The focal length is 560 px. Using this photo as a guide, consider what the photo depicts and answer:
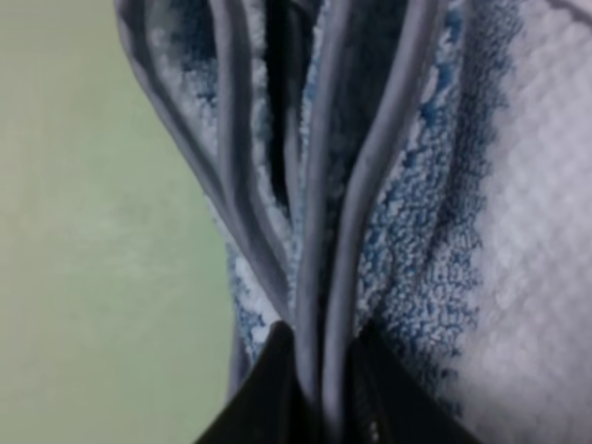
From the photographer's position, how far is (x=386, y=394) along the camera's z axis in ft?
0.300

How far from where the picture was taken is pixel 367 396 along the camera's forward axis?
0.318 feet

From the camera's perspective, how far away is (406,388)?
0.092m

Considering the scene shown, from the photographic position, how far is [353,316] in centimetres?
10.6

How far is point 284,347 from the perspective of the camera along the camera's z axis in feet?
0.350

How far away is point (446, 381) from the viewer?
124 millimetres

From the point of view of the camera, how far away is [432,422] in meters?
0.083

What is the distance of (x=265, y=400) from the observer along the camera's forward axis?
90mm

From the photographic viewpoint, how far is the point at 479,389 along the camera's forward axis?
0.125 meters
